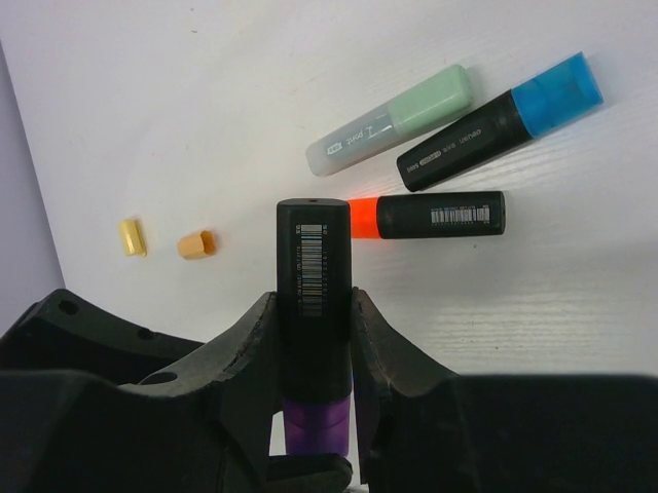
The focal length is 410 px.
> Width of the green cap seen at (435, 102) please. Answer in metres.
The width across the green cap seen at (435, 102) works out to 0.026 metres.
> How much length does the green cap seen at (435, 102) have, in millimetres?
Based on the photo, the length of the green cap seen at (435, 102) is estimated at 46 millimetres.
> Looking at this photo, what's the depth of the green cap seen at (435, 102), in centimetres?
In this image, the depth of the green cap seen at (435, 102) is roughly 21.8 centimetres.
